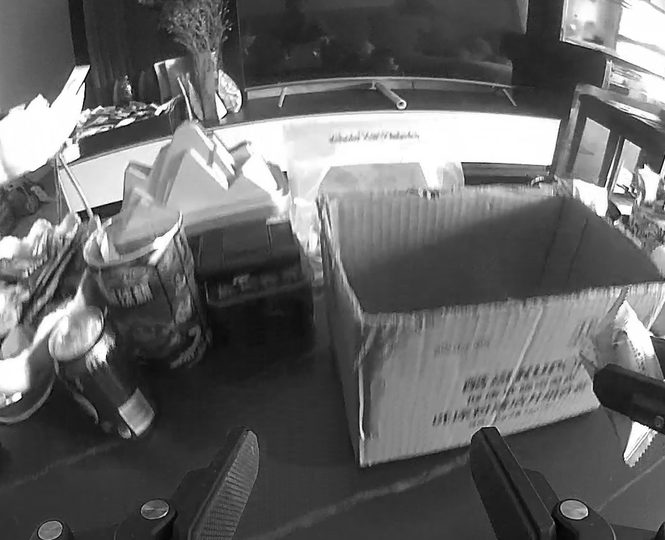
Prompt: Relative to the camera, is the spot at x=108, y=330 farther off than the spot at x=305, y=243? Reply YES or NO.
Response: NO

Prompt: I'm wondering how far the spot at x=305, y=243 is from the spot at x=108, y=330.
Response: 25.6 centimetres

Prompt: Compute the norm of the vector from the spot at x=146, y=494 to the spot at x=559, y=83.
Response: 177.9 centimetres

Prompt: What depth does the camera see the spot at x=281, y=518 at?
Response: 23.9 centimetres

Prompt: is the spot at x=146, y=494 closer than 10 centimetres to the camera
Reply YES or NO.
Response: NO

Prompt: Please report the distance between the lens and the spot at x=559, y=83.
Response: 128.6 centimetres

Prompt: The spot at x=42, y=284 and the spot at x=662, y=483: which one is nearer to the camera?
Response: the spot at x=662, y=483

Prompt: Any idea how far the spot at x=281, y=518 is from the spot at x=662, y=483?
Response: 33.4 centimetres

